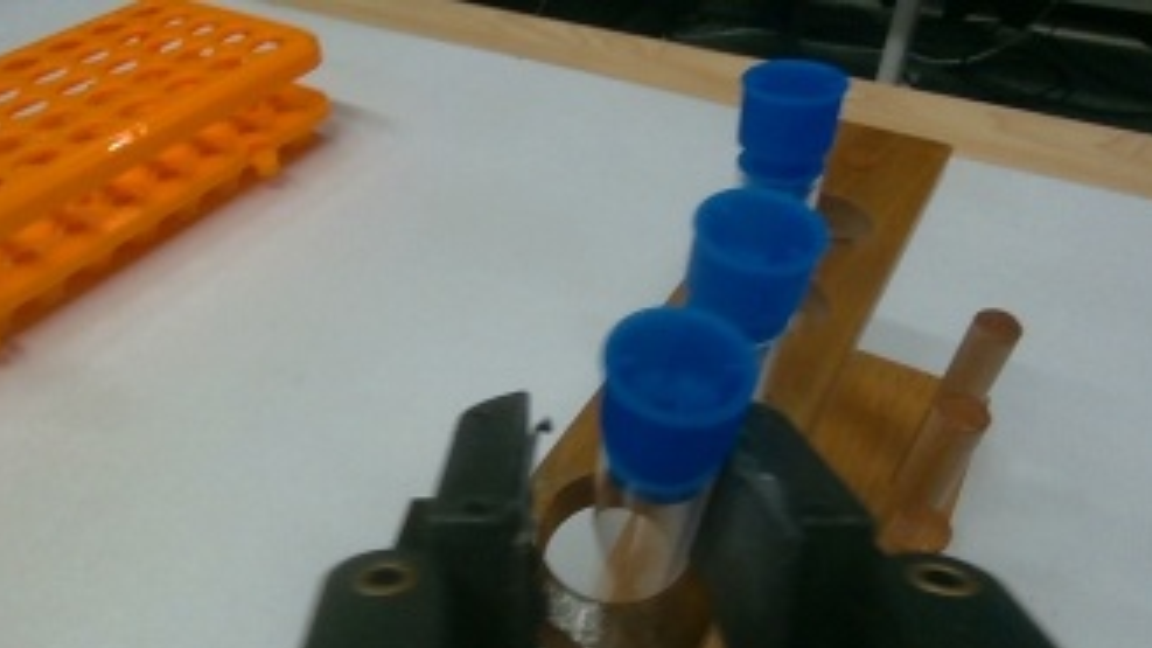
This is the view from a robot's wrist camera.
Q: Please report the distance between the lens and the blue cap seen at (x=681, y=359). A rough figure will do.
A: Somewhere near 7 cm.
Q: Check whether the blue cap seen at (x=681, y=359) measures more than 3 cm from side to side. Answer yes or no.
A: no
